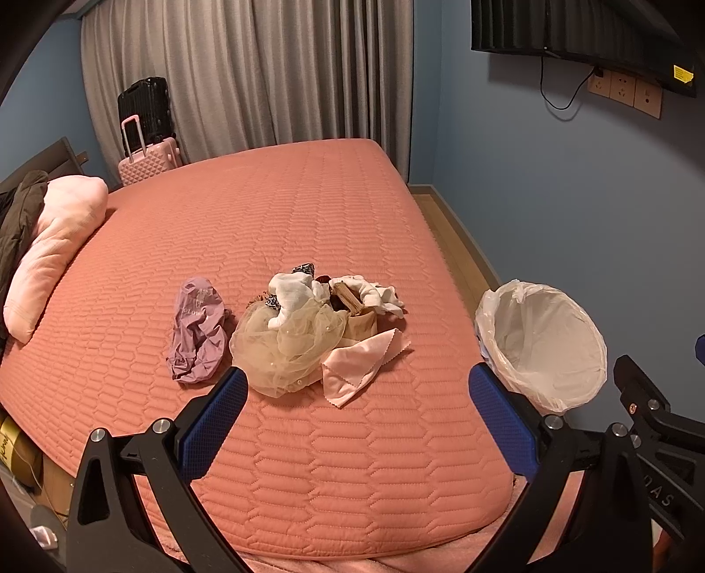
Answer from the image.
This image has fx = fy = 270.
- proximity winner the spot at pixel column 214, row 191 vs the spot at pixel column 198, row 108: spot at pixel column 214, row 191
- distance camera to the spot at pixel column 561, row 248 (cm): 63.5
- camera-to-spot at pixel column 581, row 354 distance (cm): 33.5
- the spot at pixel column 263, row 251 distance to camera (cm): 49.4
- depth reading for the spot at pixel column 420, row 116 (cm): 137.9
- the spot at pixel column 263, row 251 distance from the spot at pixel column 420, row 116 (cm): 142.9
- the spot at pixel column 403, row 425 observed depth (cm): 26.3
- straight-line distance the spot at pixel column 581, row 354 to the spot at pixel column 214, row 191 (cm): 104.1
